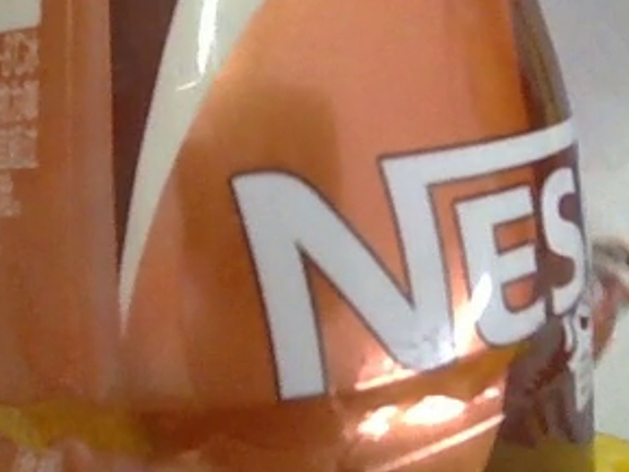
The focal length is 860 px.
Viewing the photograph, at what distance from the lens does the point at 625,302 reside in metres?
0.46

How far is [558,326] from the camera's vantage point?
0.06m

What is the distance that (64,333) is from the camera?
0.181 ft

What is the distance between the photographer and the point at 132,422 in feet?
0.18

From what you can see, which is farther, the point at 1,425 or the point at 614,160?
the point at 614,160

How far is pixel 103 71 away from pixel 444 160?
0.075 feet

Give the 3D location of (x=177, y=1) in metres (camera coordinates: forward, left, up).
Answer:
(0.053, 0.009, 0.015)

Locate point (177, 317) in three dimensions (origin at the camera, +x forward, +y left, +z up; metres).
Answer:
(0.054, 0.008, -0.005)

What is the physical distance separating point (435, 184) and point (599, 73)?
498 millimetres

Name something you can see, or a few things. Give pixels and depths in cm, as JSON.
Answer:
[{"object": "bottle", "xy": [278, 175], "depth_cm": 5.3}]

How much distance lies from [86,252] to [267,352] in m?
0.01

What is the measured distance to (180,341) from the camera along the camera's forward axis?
54 mm

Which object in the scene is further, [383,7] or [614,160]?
[614,160]

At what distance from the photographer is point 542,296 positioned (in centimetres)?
6.1

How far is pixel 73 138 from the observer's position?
0.06 metres

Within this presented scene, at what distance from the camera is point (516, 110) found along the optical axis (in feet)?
0.19

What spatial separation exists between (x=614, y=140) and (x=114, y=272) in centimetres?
49.8
